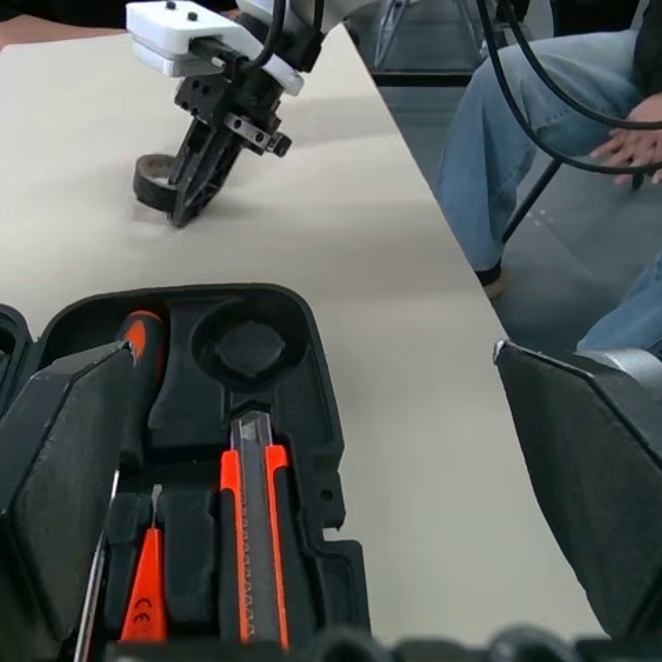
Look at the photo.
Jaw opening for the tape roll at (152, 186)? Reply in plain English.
The tape roll at (152, 186) is roughly 23 millimetres across.
